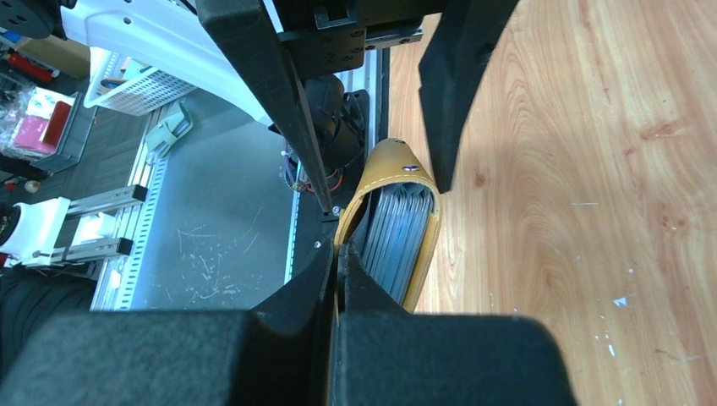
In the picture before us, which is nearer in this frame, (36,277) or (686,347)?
(686,347)

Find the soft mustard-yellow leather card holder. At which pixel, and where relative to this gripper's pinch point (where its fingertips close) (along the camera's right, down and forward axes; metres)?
(393, 161), offset (0.022, -0.036, 0.000)

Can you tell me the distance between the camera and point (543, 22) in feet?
1.456

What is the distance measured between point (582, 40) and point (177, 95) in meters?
0.742

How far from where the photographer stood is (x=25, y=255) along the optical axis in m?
0.765

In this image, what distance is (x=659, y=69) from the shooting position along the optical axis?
0.361 m

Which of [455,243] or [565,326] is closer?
[565,326]

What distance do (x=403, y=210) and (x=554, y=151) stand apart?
31.4 cm

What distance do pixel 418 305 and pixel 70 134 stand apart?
354.1 centimetres

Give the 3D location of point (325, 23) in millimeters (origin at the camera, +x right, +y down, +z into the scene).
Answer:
(-13, -78, 159)

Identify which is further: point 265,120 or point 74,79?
point 74,79

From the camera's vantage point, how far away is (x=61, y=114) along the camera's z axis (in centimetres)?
292.1

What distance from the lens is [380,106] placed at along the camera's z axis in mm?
520

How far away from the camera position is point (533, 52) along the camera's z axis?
1.428 ft

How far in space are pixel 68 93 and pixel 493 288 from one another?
4312 millimetres

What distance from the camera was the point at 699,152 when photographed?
1.055 feet

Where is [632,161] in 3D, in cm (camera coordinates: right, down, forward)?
(26.4, -3.7, 34.4)

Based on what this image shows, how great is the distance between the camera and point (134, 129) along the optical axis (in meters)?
2.654
